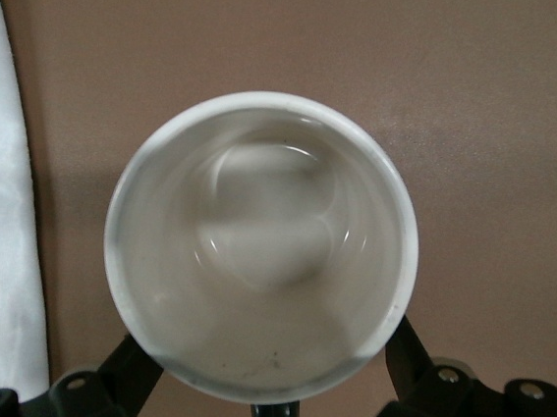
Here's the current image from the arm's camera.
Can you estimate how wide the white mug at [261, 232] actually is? 3.9 in
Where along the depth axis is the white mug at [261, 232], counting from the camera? 7.7 in
